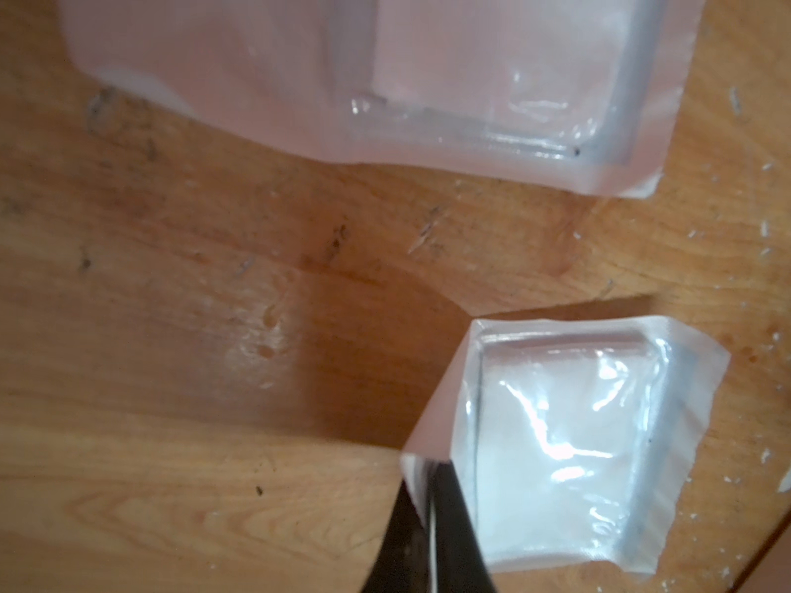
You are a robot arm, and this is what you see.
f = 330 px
the gauze pack at <569, 452> side-to-side offset (millimeters) = 45 right
fingertip plane to the gauze pack at <569, 452> (millimeters) = 12
